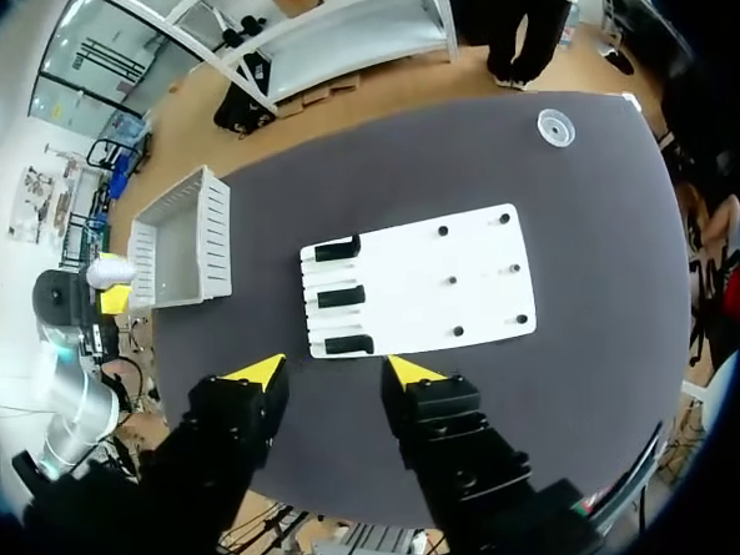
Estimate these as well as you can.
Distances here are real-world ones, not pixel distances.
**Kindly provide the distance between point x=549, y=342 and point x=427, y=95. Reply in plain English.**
Approximately 1.298 m.

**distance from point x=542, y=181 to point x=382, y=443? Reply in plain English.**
Somewhere around 0.416 m.

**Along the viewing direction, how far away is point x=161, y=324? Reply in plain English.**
0.486 m from the camera.

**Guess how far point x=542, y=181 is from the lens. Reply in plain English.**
0.281 m, roughly.

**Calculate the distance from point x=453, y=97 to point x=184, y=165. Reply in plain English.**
Around 2.050 m.

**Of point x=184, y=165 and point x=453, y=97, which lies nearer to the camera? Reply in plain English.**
Looks like point x=453, y=97.

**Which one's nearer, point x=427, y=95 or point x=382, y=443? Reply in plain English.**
Pretty sure it's point x=382, y=443.

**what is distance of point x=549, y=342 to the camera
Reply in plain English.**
Somewhere near 0.268 m.

